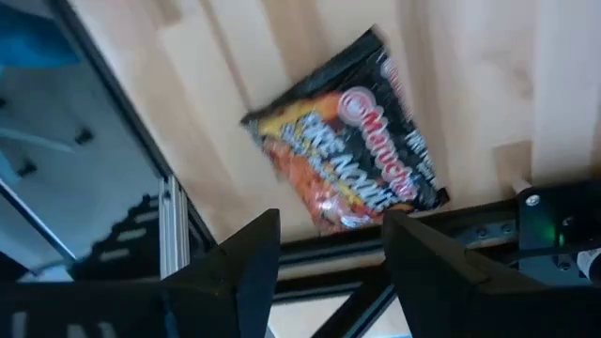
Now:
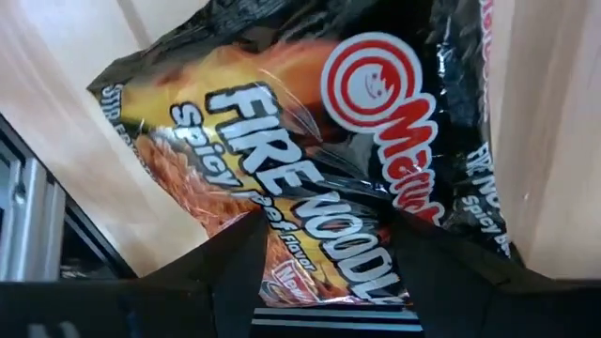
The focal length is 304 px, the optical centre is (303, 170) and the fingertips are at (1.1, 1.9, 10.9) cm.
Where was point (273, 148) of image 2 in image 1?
[323, 136]
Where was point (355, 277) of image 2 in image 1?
[367, 200]
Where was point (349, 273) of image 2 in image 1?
[364, 199]
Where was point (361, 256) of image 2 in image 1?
[368, 192]
